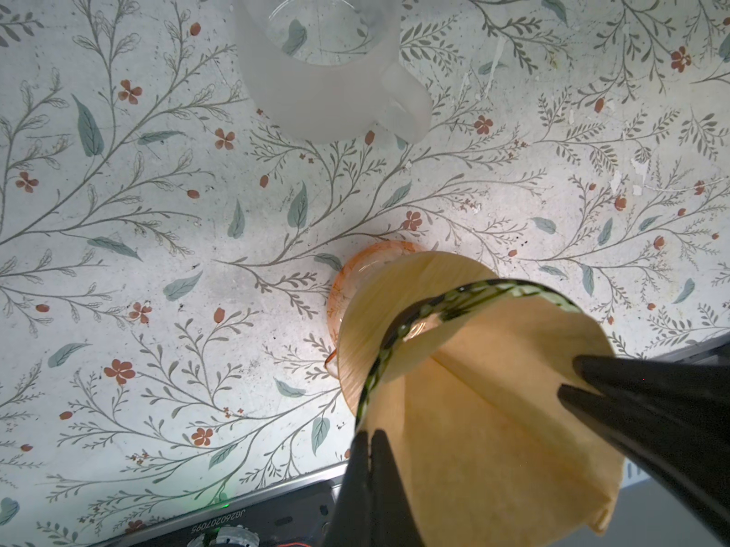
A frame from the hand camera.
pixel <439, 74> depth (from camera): 23.0 centimetres
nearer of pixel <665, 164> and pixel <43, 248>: Pixel <43, 248>
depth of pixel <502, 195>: 25.2 centimetres
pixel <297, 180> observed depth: 22.9 centimetres
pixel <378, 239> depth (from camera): 24.4 centimetres
